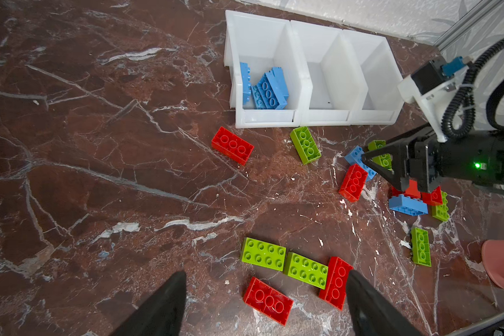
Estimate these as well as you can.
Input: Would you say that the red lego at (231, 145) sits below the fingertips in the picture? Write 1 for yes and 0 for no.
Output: 0.
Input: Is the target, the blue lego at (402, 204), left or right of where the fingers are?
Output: Right.
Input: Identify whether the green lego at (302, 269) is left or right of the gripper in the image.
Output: Right.
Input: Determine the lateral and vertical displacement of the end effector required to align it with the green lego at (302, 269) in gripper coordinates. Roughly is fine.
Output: Right: 58mm, then down: 167mm.
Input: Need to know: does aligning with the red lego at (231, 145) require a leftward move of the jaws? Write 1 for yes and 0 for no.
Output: 1
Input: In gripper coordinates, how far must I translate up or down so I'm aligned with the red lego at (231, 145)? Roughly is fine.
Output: Down: 22mm.
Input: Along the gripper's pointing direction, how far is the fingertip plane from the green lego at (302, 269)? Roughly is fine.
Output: Around 139mm.
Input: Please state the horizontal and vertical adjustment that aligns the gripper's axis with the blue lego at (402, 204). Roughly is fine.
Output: Right: 267mm, then down: 131mm.
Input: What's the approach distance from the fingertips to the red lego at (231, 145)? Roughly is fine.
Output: Around 251mm.
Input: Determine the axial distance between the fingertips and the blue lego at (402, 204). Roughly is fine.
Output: Around 242mm.
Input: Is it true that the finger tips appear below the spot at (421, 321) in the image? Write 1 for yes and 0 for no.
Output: 0.
